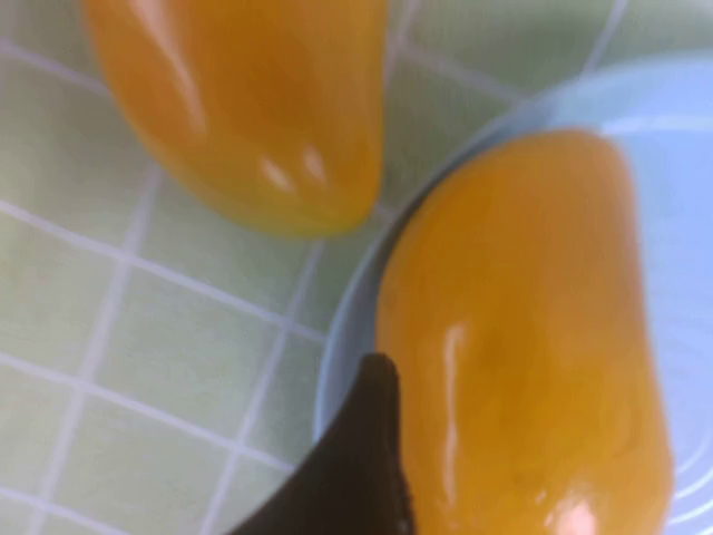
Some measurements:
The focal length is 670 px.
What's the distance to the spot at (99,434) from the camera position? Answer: 196 millimeters.
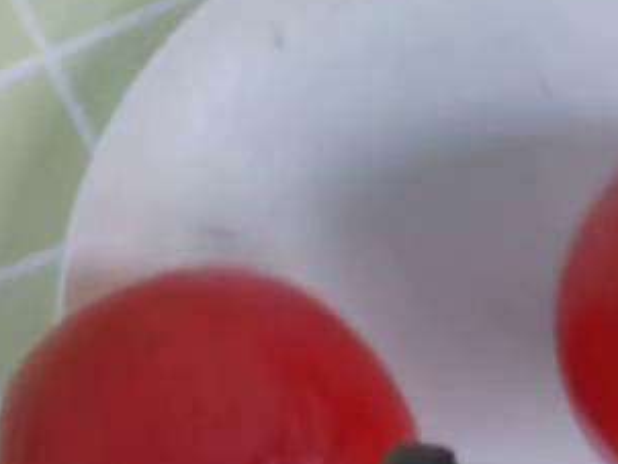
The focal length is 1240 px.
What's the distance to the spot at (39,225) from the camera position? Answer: 287 millimeters.
